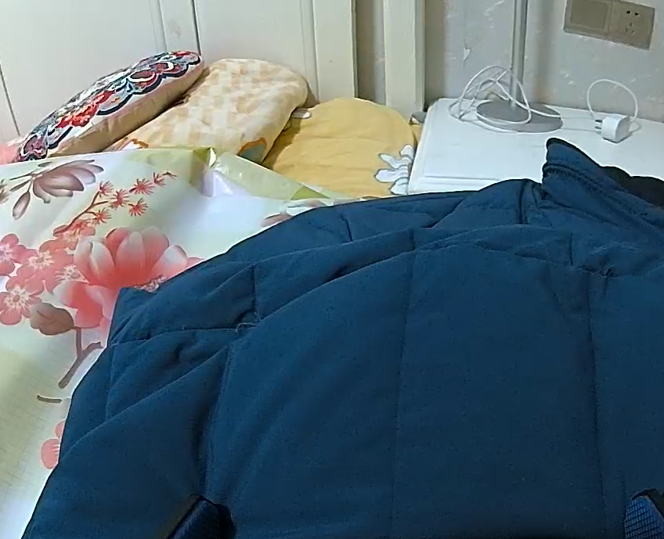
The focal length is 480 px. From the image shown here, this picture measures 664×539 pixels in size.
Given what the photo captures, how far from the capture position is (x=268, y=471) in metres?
0.102

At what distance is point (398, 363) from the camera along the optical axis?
0.371ft

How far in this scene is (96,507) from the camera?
103mm

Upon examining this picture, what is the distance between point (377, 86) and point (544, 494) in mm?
922

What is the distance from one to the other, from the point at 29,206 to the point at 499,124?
2.324ft

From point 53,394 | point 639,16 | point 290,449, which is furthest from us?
point 639,16

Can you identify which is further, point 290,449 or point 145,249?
point 145,249

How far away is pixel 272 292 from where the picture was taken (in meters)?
0.151

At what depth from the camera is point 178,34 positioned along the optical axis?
2.961 feet

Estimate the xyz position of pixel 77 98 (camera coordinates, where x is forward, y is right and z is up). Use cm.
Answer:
(81.3, -50.6, 35.4)

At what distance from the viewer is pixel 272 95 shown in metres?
0.791

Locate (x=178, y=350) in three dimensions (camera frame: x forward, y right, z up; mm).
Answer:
(140, -47, -23)

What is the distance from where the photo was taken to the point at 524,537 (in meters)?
0.081

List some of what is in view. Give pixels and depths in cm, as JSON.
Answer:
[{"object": "large dark blue padded jacket", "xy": [499, 382], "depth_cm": 10.5}, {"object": "white headboard", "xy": [171, 7], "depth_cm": 86.7}, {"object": "white nightstand", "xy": [499, 156], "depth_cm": 66.9}]

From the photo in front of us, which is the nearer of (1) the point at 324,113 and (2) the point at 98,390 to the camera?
(2) the point at 98,390

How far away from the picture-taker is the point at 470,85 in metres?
0.879

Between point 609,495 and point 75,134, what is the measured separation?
0.767 metres

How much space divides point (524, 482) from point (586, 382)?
3.2cm
